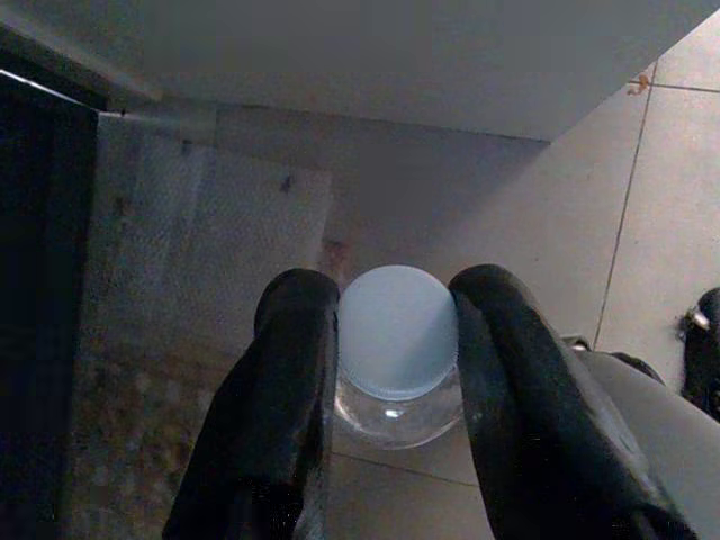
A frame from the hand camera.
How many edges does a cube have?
A cube has 12 edges.

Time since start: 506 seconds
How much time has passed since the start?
506 seconds

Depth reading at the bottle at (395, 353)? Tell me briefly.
3.8 inches, roughly.

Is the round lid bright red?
No, it's whitish.

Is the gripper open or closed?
The gripper is partly closed, with its fingers around a round-lidded container.

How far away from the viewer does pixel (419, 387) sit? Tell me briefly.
The depth is 3.7 inches.

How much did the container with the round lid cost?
I can't tell its price from the photo.

